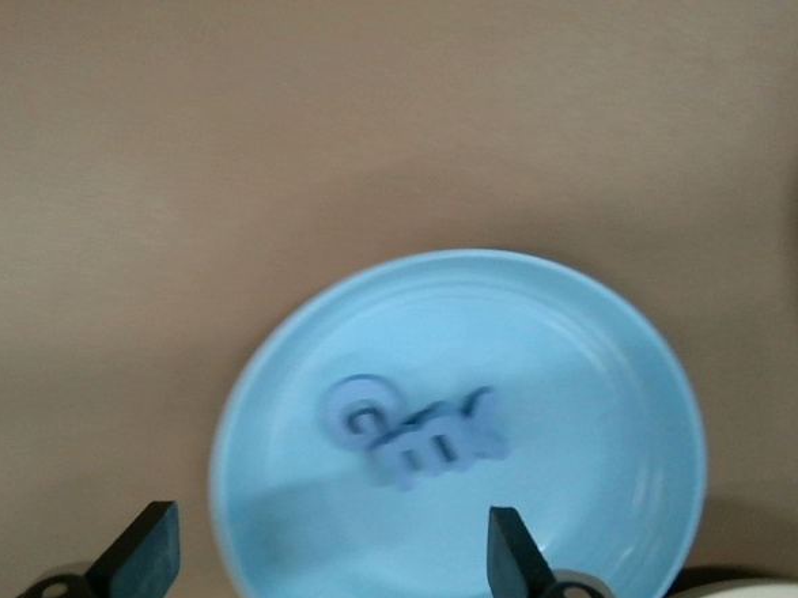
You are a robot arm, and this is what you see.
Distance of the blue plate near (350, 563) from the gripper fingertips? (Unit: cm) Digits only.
8.6
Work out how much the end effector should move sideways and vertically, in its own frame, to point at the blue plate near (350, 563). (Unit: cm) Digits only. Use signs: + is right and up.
(0.2, -4.9)
